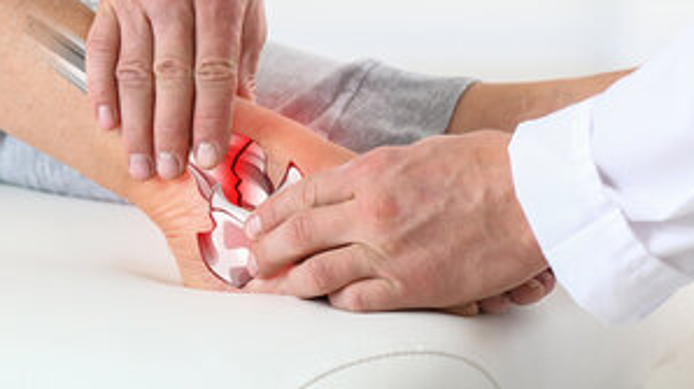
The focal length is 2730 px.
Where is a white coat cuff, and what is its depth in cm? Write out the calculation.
Position in the image: (585, 220)
Opposite edges: (529, 122), (639, 317)
Size in the image = √((639 - 529)² + (317 - 122)²) = 224 px
Actual size ≈ 12.5 cm
Depth = focal length × actual size / size in the image = 2730 × 12.5 / 224 = 152.3 cm
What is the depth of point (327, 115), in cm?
186.0
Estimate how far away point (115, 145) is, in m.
1.732
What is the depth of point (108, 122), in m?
1.712
